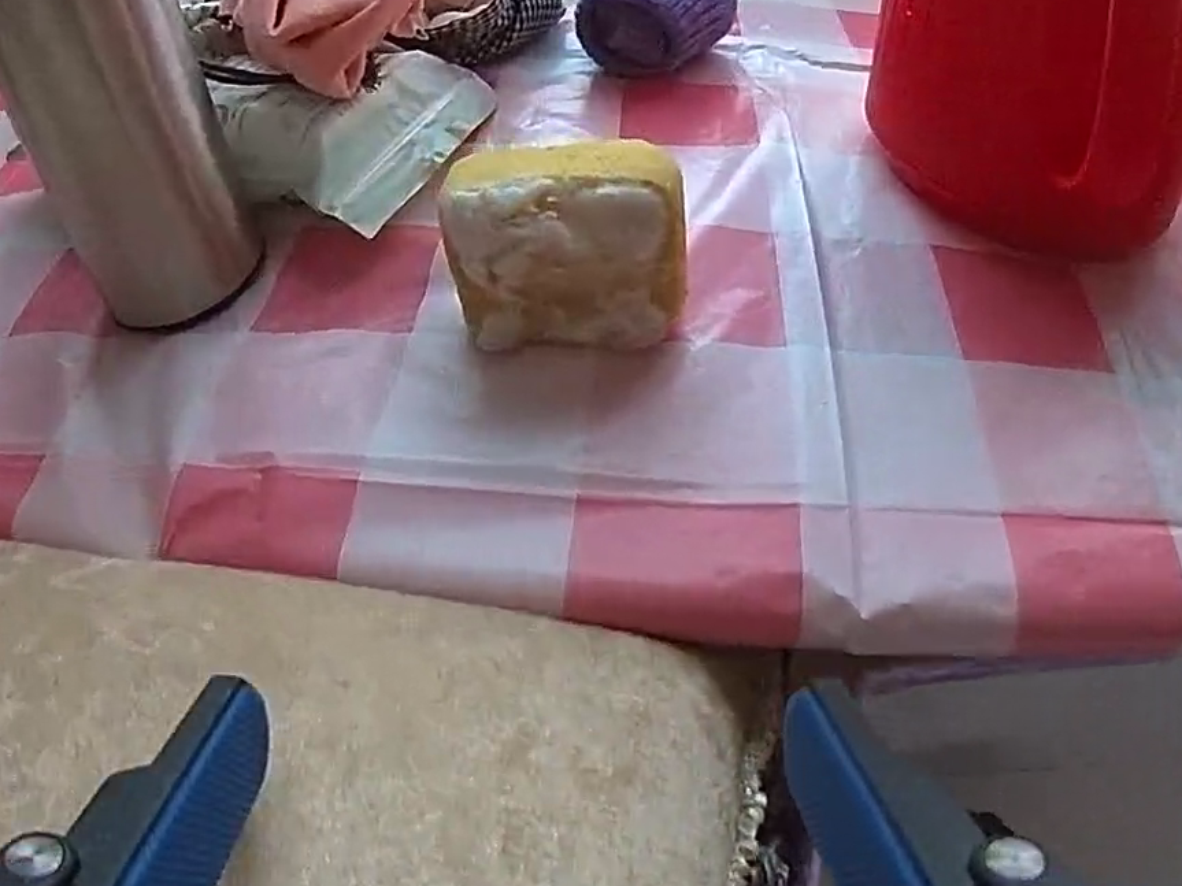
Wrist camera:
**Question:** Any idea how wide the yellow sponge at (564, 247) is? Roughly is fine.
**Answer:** around 0.06 meters

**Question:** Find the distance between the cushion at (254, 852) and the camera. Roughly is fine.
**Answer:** around 0.11 meters

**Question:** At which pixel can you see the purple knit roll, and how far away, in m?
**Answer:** (654, 3), 0.30 meters

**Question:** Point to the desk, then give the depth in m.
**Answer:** (790, 466), 0.21 meters

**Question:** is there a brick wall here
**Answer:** nope

